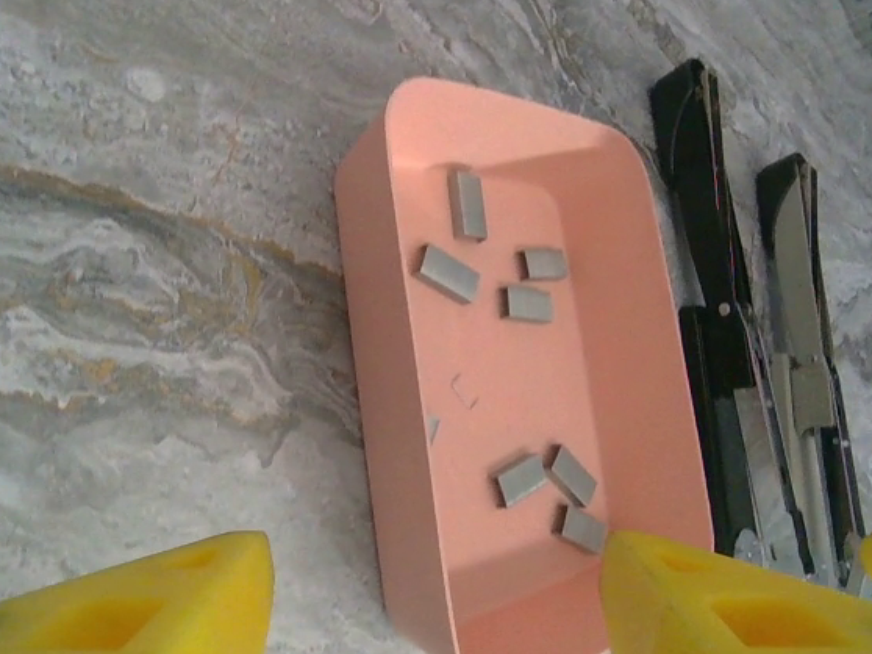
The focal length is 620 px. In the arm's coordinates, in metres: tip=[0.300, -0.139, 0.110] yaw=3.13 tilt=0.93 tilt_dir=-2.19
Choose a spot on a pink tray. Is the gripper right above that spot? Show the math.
Pink tray: at (488, 592)
Where the gripper would land: (223, 539)
Error right in the image ~ 0.096 m
Error up in the image ~ -0.020 m
Image right, in the arm's axes = (cos(yaw), sin(yaw)) = (cos(3.13), sin(3.13)) = (-1.000, 0.012)
Image up, in the arm's axes = (-sin(yaw), cos(yaw)) = (-0.012, -1.000)
Move = error right * image right + error up * image up = 0.096 * (-1.000, 0.012) + (-0.020) * (-0.012, -1.000) = (-0.096, 0.021) m
Target = tip + move = (0.300, -0.139) + (-0.096, 0.021) = (0.204, -0.118) m
Length of the move = sqrt((-0.096)**2 + 0.021**2) = 0.098 m
Lined up (within 0.02 m)? 0.098 >= 0.02, so no
